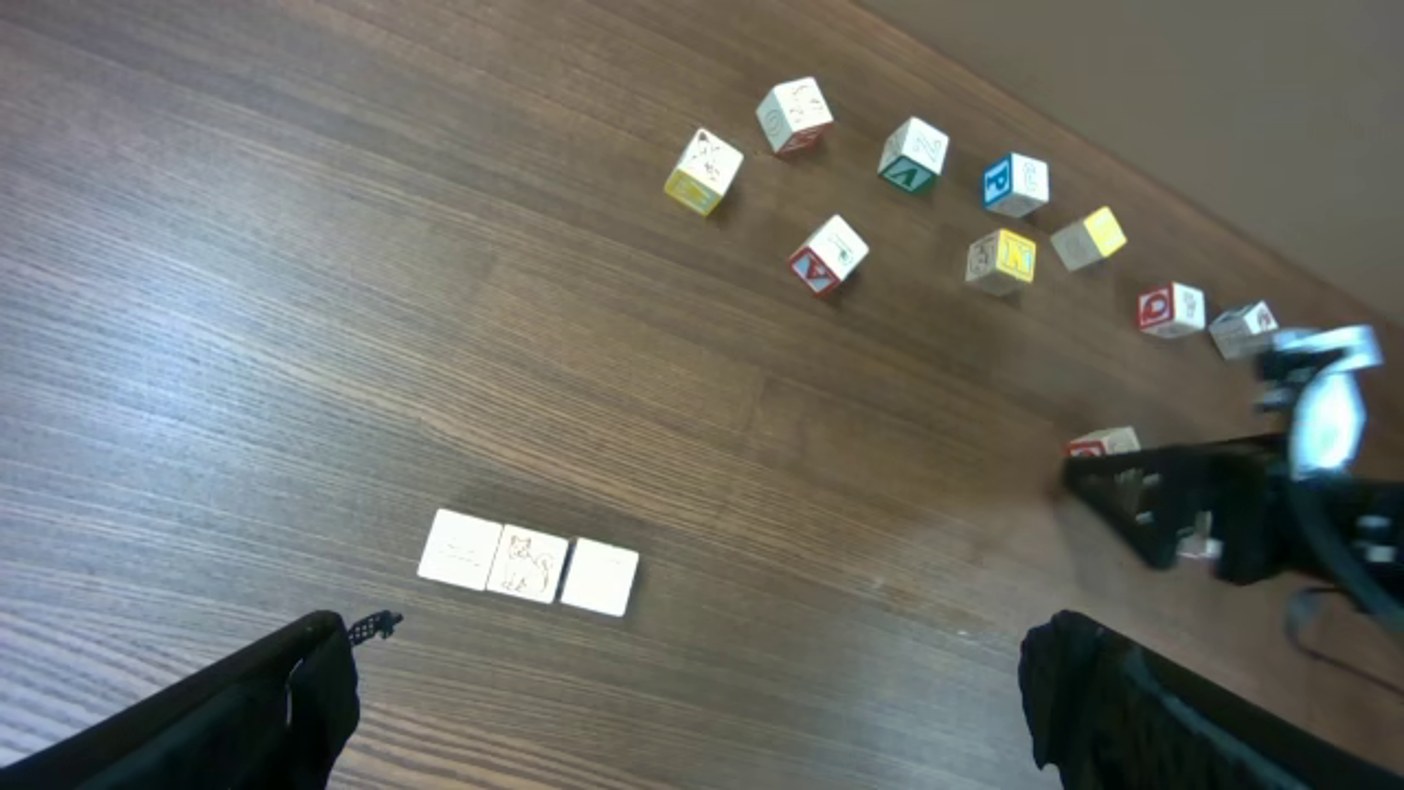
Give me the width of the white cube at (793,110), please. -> 39 mm
